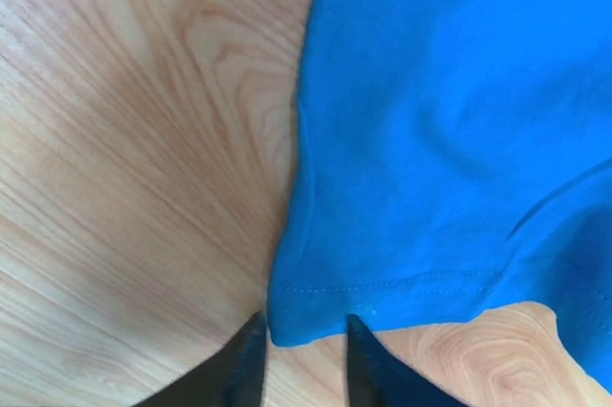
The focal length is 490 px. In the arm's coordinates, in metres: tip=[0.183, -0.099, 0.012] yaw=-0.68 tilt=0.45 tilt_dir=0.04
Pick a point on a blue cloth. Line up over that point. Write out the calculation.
Blue cloth: pixel (500, 108)
Going straight down, the gripper lands at: (300, 323)
Offset right in the image ≈ 0.056 m
Offset up in the image ≈ 0.062 m
Image right, in the arm's axes = (cos(yaw), sin(yaw)) = (cos(-0.68), sin(-0.68)) = (0.778, -0.629)
Image up, in the arm's axes = (-sin(yaw), cos(yaw)) = (0.629, 0.778)
Move = offset right × image right + offset up × image up = 0.056 × (0.778, -0.629) + 0.062 × (0.629, 0.778) = (0.083, 0.013) m
Goal = tip + move = (0.183, -0.099) + (0.083, 0.013) = (0.266, -0.086) m
Distance to move = √(0.083² + 0.013²) = 0.084 m
Already lined up (within 0.02 m)? 0.084 ≥ 0.02, so no
